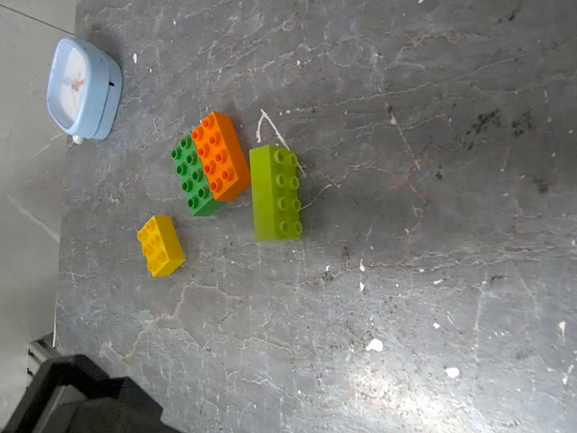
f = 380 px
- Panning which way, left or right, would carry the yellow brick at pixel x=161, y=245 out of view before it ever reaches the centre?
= right
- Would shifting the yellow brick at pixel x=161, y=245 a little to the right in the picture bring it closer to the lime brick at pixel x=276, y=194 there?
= yes
